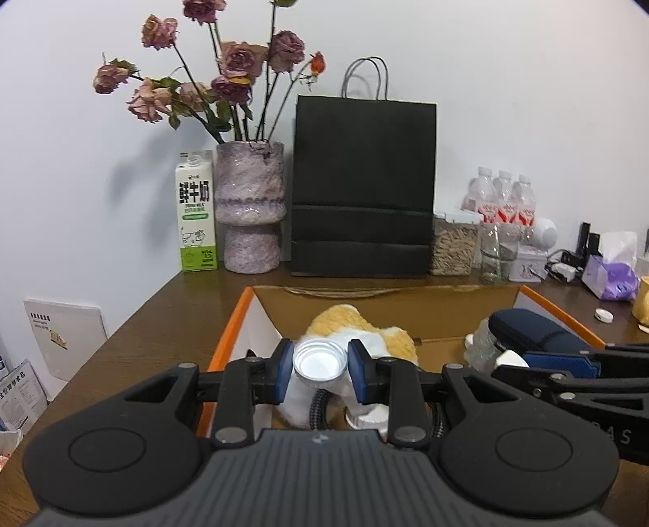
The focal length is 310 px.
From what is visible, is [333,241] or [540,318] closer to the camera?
[540,318]

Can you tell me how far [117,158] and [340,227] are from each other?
56.4cm

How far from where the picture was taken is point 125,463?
0.131ft

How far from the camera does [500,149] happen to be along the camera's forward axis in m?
0.598

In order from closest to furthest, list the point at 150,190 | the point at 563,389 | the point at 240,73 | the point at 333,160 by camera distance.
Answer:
the point at 563,389, the point at 240,73, the point at 333,160, the point at 150,190

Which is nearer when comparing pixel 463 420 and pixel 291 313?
pixel 463 420

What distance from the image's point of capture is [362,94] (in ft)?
1.857

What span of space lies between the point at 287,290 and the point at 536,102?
76.8cm

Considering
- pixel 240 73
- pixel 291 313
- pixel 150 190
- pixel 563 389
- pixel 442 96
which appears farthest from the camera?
pixel 150 190

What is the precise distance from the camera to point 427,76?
55.1 centimetres

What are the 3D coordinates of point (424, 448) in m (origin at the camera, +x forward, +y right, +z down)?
(0.054, 0.022, 0.040)

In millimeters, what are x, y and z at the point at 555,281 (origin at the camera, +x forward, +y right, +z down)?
(553, 531, 36)

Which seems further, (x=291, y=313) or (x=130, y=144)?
(x=130, y=144)

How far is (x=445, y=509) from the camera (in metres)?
0.035

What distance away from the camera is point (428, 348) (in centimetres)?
32.4

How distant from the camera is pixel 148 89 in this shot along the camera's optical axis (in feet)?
1.141

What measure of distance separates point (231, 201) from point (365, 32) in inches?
18.36

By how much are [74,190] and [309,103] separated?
2.156ft

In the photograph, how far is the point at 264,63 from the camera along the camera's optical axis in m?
0.411

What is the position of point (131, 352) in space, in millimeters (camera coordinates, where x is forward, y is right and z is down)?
(291, -223, 102)

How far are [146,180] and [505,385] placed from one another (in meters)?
0.743

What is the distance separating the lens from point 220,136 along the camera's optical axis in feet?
1.605

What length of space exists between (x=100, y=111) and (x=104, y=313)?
1.819 feet
